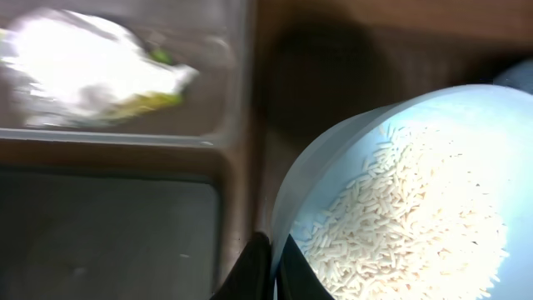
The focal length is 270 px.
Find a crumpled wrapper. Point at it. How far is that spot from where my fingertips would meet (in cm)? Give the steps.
Where the fingertips would meet: at (265, 246), depth ≈ 9.5 cm
Crumpled wrapper: at (83, 57), depth ≈ 22.7 cm
Ahead = object depth - fingertip depth = 22.7 - 9.5 = 13.2 cm
Right of the fingertips ≈ -15.6 cm
Down from the fingertips ≈ -11.2 cm
Distance = √(ahead² + right² + down²) = √(13.2² + (-15.6)² + (-11.2)²) = 23.3 cm
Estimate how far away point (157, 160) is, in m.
0.255
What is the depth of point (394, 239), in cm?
12.1
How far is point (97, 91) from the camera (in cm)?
22.4
